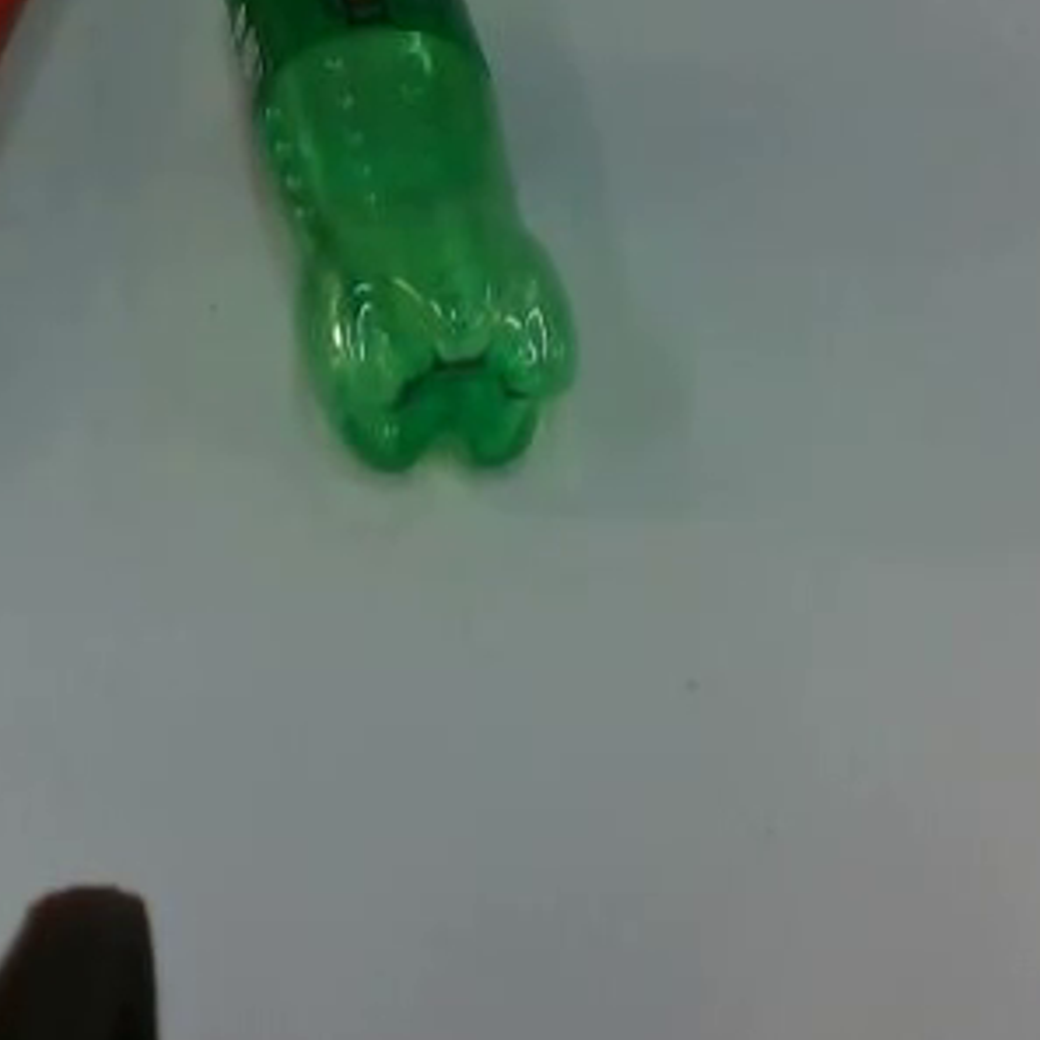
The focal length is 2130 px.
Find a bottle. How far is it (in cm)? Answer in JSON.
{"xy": [435, 316], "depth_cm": 46.5}
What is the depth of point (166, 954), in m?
0.42
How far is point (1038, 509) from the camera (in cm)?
48.4
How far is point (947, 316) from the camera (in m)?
0.52
